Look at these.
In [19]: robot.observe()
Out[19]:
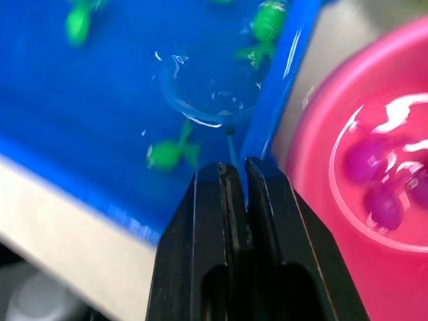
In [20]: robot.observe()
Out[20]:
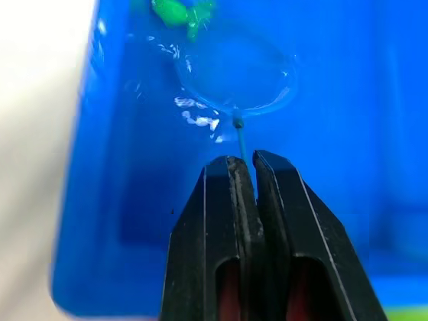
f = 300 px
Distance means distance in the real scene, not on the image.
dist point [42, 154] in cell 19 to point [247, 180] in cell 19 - 9.8 cm
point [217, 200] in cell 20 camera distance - 6.7 cm
